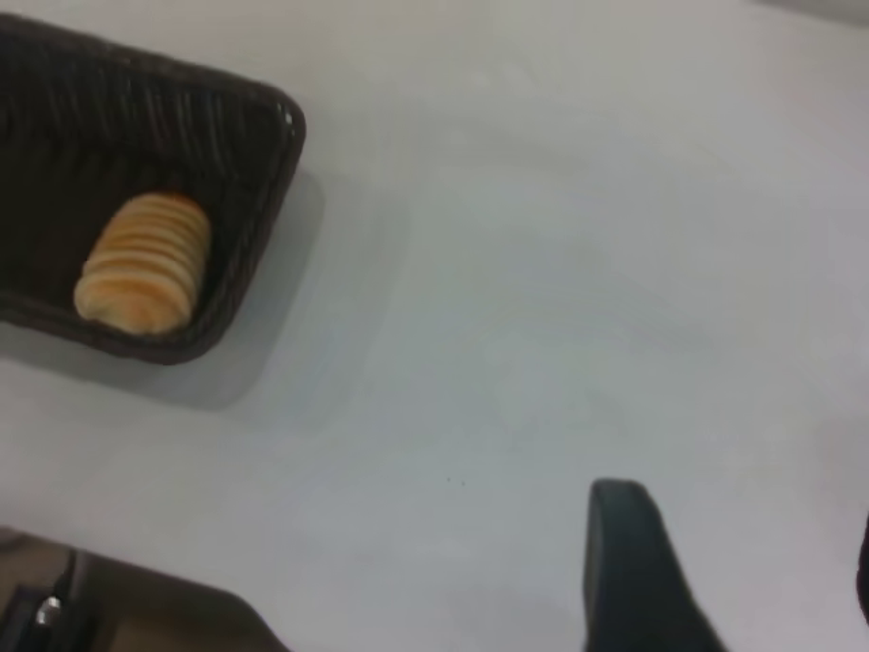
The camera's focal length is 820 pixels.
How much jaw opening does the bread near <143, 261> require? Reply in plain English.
The bread near <143, 261> is approximately 67 millimeters in width.

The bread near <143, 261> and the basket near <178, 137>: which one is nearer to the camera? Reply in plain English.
The nearer to the camera, of the bread near <143, 261> and the basket near <178, 137>, is the bread.

